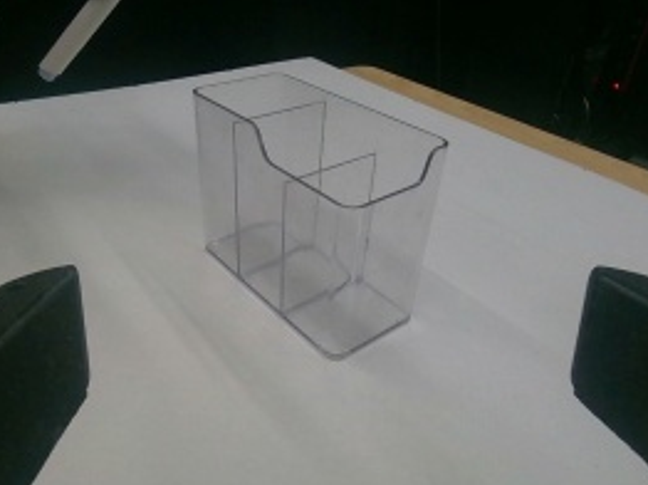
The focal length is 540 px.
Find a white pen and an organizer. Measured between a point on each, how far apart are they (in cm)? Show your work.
White pen: pixel (102, 1), depth: about 30.4 cm
Organizer: pixel (305, 196), depth: about 23.2 cm
Offset in the image plane: about 16.2 cm
Depth offset = 30.4 - 23.2 = 7.2 cm
Distance = sqrt(offset in the image plane^2 + depth offset^2) = sqrt(16.2^2 + 7.2^2) = 17.7 cm
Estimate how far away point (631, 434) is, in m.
0.08
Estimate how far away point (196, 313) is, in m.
0.29
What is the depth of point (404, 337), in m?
0.28
